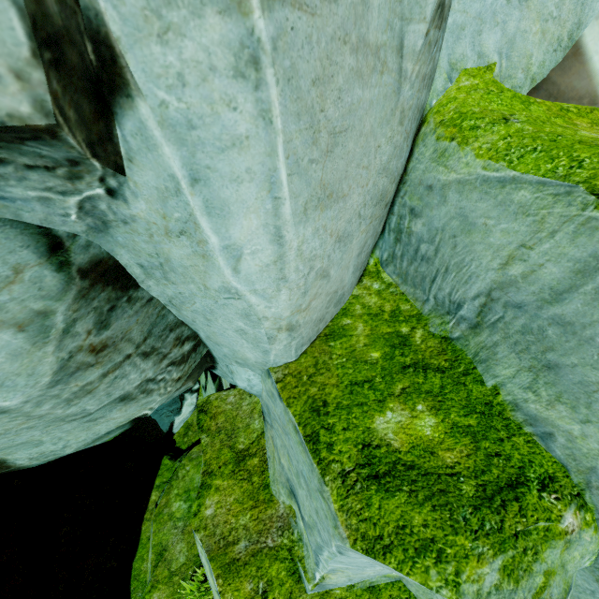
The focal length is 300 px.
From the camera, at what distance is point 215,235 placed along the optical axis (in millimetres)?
943

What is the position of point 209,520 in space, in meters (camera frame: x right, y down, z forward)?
(-0.63, 1.55, 2.10)

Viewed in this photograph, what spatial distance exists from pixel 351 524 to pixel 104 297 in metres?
1.23

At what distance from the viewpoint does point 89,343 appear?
1.09 m

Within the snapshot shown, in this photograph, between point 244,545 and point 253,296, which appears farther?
point 244,545

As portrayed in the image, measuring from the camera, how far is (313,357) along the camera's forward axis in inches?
62.7

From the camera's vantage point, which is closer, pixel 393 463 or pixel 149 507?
pixel 393 463

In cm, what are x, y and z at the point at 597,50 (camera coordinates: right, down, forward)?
(149, -124, 149)

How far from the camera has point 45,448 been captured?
1.42 metres

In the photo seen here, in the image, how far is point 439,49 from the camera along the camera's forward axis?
136cm

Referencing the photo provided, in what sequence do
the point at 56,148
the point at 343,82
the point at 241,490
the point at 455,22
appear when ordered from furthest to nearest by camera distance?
the point at 241,490, the point at 455,22, the point at 343,82, the point at 56,148

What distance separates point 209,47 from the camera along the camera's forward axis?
666 mm

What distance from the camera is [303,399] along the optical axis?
4.74ft

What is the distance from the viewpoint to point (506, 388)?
4.13 ft

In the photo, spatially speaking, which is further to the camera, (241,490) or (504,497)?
(241,490)

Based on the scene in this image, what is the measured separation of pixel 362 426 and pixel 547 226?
3.41 ft

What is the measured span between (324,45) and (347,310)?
1.23 metres

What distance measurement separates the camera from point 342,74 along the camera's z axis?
2.96ft

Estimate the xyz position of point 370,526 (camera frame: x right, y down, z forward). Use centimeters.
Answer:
(26, 82, 109)

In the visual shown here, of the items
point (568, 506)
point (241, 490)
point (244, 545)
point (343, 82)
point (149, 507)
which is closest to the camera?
point (343, 82)

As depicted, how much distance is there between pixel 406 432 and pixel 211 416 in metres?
1.89

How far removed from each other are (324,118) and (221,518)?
2456 millimetres

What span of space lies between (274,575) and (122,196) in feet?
7.25
